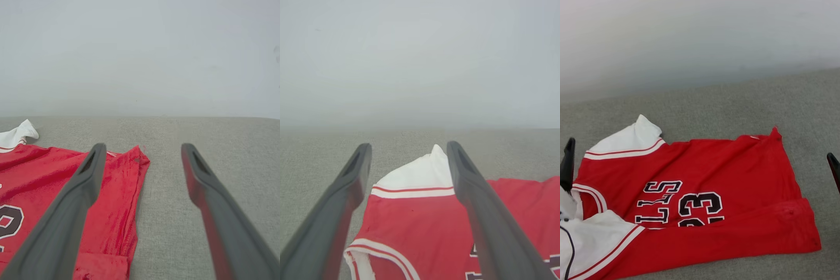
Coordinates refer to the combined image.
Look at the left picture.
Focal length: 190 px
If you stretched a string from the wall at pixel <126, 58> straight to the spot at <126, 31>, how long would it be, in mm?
approximately 69 millimetres
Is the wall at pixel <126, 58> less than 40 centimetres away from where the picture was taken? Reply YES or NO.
NO
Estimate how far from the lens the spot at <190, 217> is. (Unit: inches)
approximately 9.2 inches
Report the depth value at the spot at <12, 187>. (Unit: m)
approximately 0.269 metres
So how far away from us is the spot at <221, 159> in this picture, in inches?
approximately 12.3 inches
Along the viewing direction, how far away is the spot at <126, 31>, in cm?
approximately 51.8 centimetres
